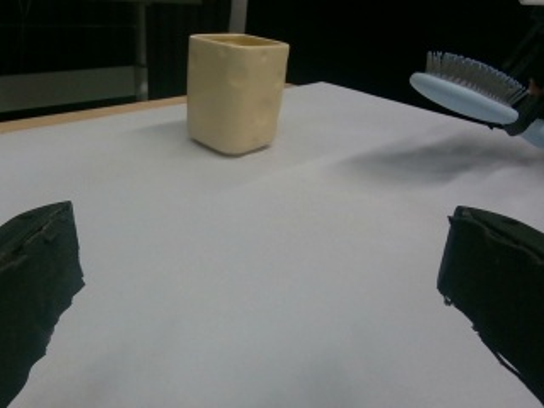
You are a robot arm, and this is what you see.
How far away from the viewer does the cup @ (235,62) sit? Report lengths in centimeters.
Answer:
34
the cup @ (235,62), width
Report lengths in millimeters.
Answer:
99
